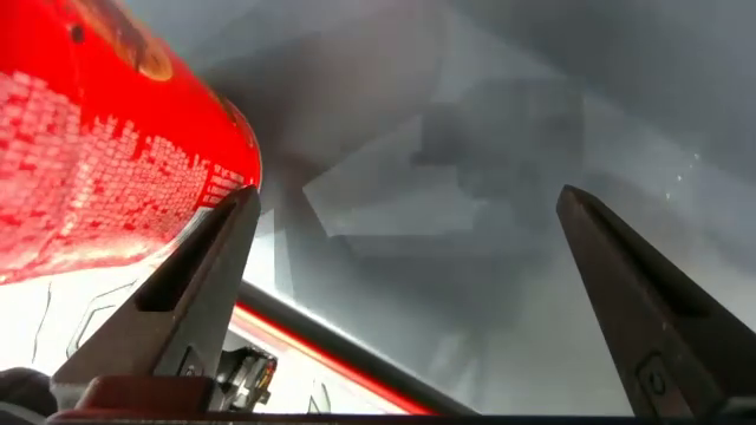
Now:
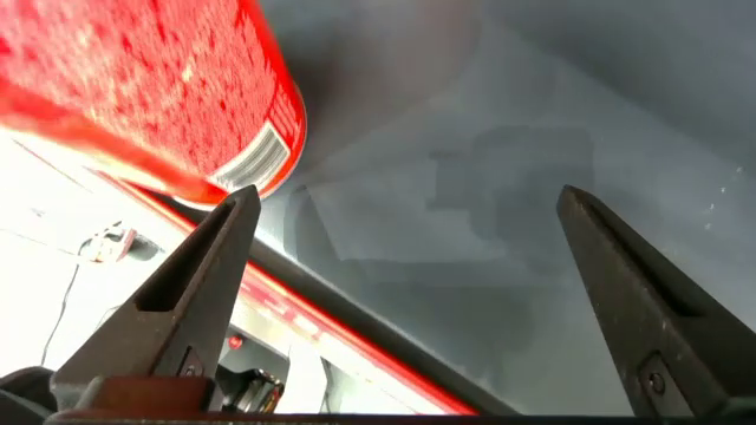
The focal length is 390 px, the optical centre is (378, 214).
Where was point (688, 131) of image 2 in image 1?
[643, 123]
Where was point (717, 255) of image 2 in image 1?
[669, 249]
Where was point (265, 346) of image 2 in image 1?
hidden
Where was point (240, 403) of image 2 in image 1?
[235, 379]
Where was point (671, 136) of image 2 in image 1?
[626, 129]
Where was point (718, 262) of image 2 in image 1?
[670, 256]
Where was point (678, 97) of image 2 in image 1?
[634, 87]
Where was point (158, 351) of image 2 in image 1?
on the gripper
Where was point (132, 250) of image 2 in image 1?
hidden
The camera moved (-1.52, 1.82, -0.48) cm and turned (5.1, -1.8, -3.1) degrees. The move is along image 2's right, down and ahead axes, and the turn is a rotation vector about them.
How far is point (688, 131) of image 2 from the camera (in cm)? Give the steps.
Same point in image 1: (643, 123)
Lens distortion: small
Without the rotation = (643, 123) rotated by (-5.1, 1.8, 3.1) degrees = (661, 172)
Disparity in y = 172 − 131 = 41 px
Pixels from centre = 172 − 214 = -42 px
Depth = (focal length × move down − pixels from centre × move ahead) ÷ disparity = (390 × 1.82 − (-42) × (-0.48)) ÷ 41 = (709.8 − 20.16) ÷ 41 = 689.64 ÷ 41 = 16.8 cm
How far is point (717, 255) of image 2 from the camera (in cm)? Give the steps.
Same point in image 1: (669, 249)
Lens distortion: small
Without the rotation = (669, 249) rotated by (-5.1, 1.8, 3.1) degrees = (689, 302)
Disparity in y = 302 − 255 = 47 px
Pixels from centre = 302 − 214 = 88 px
Depth = (focal length × move down − pixels from centre × move ahead) ÷ disparity = (390 × 1.82 − 88 × (-0.48)) ÷ 47 = (709.8 − (-42.24)) ÷ 47 = 752.04 ÷ 47 = 16.0 cm
